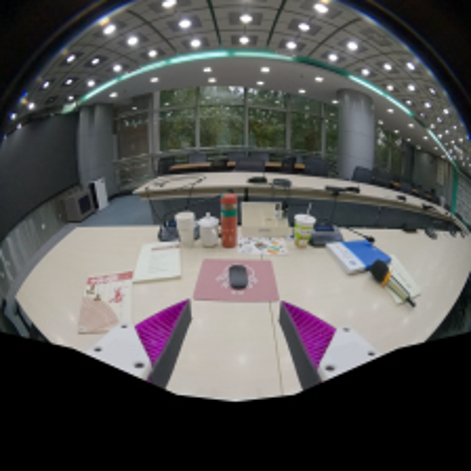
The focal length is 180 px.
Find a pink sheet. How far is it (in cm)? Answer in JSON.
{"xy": [213, 280], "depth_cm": 59.9}
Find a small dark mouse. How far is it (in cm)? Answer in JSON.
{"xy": [238, 274], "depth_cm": 59.7}
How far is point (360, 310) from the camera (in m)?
0.442
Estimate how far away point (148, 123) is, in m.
4.049
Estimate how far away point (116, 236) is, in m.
0.871
